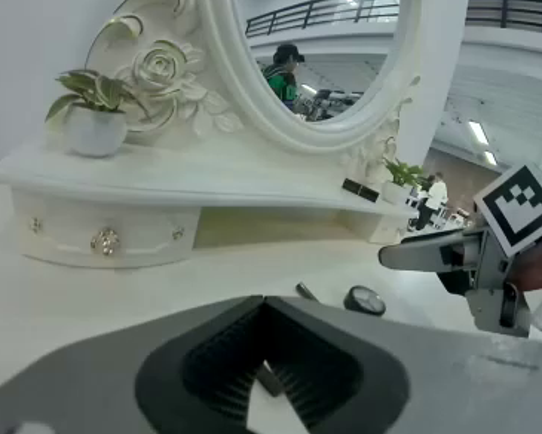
Query: The point at (282, 198): how much farther than the point at (49, 213)? Roughly is fine. Reply in plain English.
Result: Approximately 0.13 m.
Query: Would the point at (455, 110) be farther from the viewpoint than the point at (89, 94)? Reply YES or NO.
Result: YES
Query: The point at (435, 23) is further than the point at (214, 314) by how much? Roughly is fine. Reply in plain English.
Result: That's about 0.31 m.
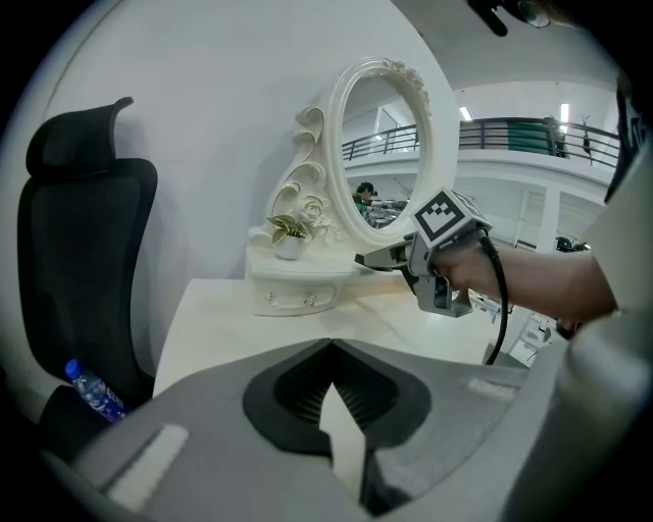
Query: The point at (260, 347): how much farther than the point at (250, 366)? Roughly is fine. Reply in plain English.
Result: Approximately 0.12 m.
Query: Would the point at (287, 150) be farther from the viewpoint than the point at (432, 225)? Reply YES or NO.
Result: YES
Query: The point at (340, 224) is further than the point at (286, 285) by how much? Roughly is fine. Reply in plain English.
Result: That's about 0.16 m.
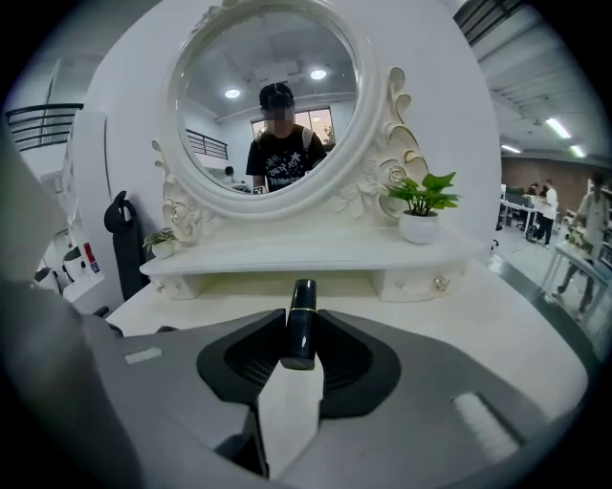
Query: The point at (366, 292): how much farther than the point at (392, 307)? Roughly is fine. Reply in plain English.
Result: Approximately 0.04 m.
Query: Would the point at (398, 246) be farther from the viewpoint than the point at (327, 278)? Reply YES or NO.
Result: NO
Query: The point at (218, 247) is further than the point at (426, 308) by how much? Roughly is fine. Reply in plain English.
Result: That's about 0.14 m.
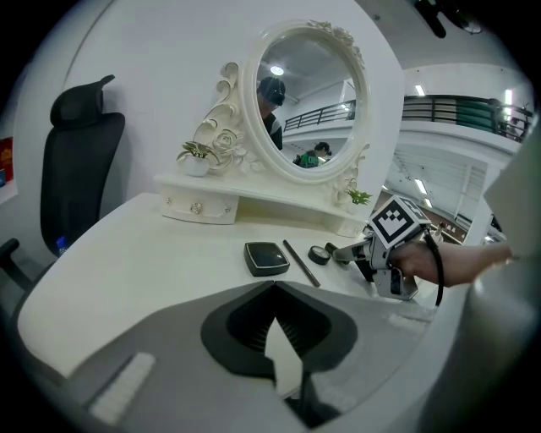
Query: The point at (260, 184): how much farther than the point at (174, 271)? Roughly is fine. Reply in plain English.
Result: Approximately 0.26 m.
Query: Would the point at (272, 264) be farther from the viewpoint than the point at (168, 172)? Reply YES or NO.
Result: NO
Query: The point at (249, 212) is further than the point at (256, 236) by how much? Roughly is fine. Reply in plain English.
Result: That's about 0.12 m.
